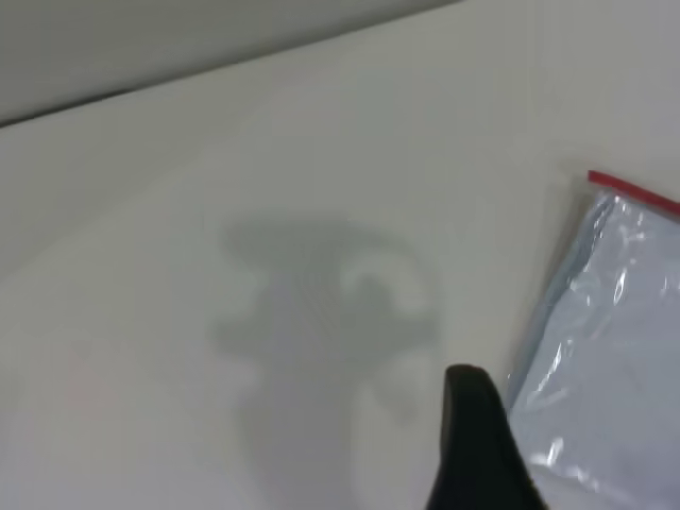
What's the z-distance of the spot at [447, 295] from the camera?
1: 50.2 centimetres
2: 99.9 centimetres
1

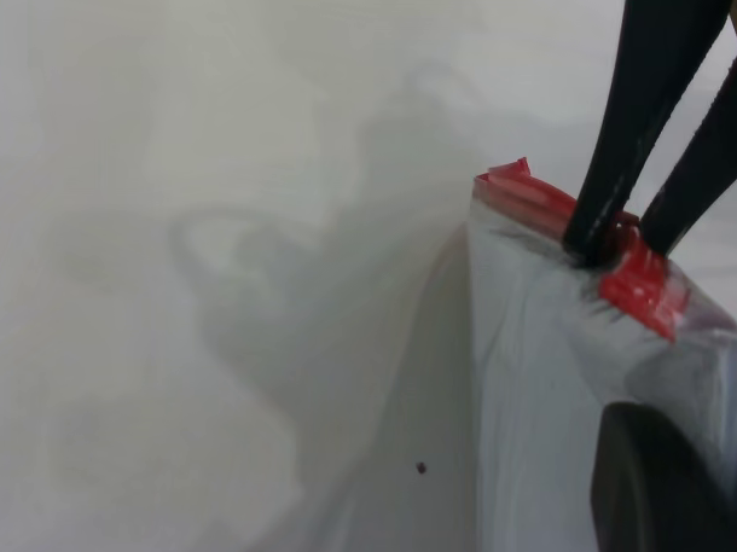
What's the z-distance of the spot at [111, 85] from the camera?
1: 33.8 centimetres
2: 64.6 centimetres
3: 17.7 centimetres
1

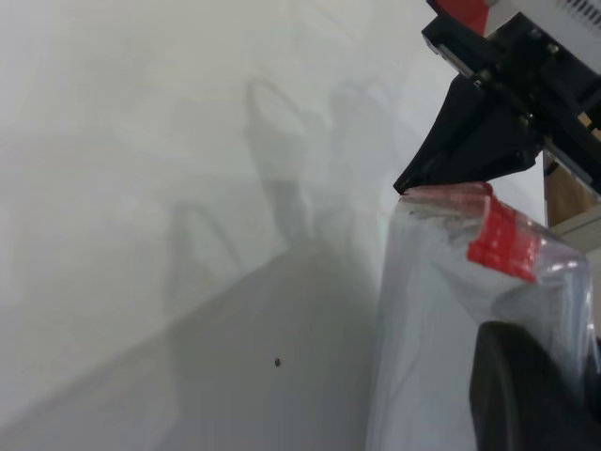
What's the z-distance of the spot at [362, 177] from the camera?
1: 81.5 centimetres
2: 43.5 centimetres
2

